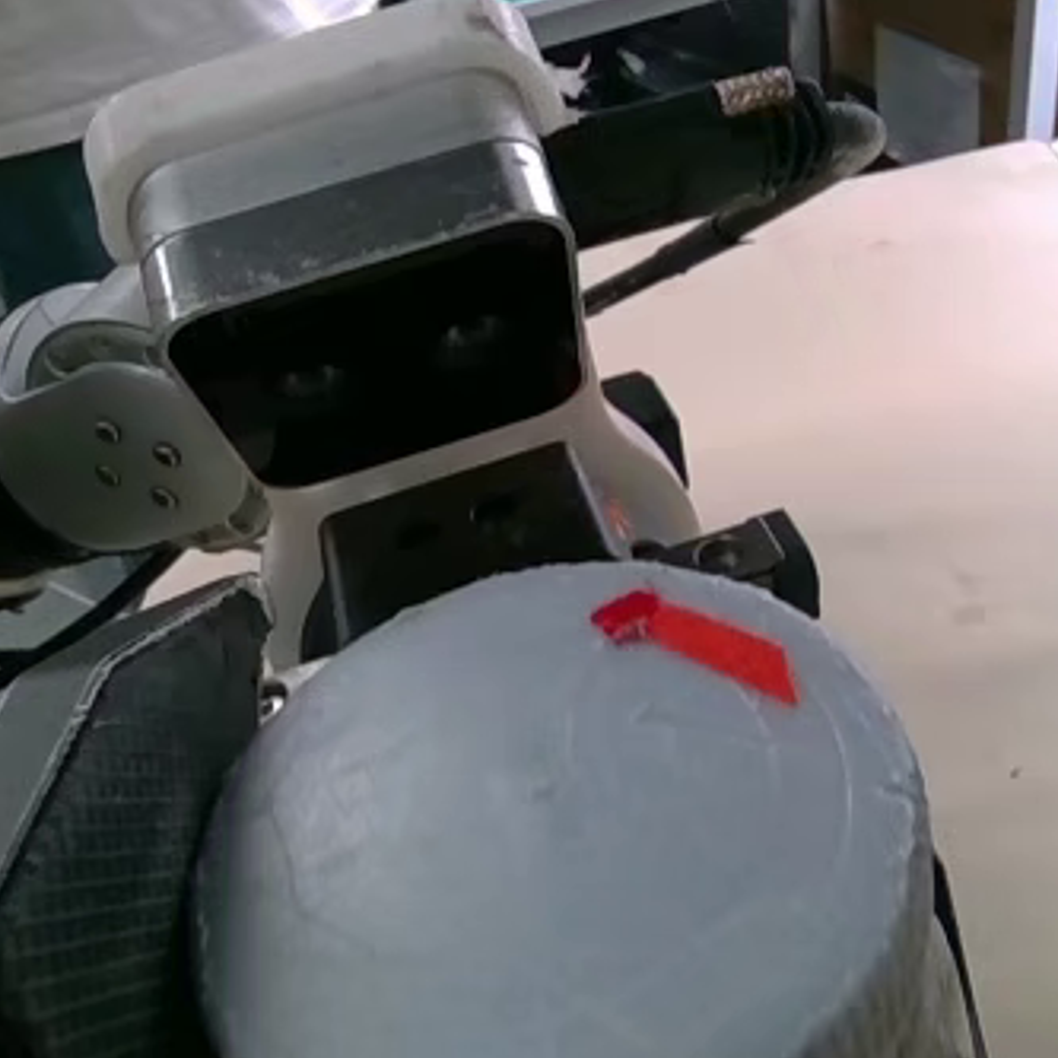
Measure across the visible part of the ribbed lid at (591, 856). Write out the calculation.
Actual size ≈ 4.6 cm
Opposite edges: (200, 906), (925, 815)
Apparent size = √((925 - 200)² + (906 - 815)²) = 731 px
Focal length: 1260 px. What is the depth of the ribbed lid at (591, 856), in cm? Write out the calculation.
Depth = focal length × actual size / apparent size = 1260 × 4.6 / 731 = 7.9 cm
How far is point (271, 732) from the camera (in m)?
0.087
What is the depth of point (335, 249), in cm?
11.6
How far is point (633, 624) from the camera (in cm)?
9.0
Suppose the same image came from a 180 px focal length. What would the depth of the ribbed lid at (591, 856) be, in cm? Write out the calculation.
Depth = focal length × actual size / apparent size = 180 × 4.6 / 731 = 1.1 cm
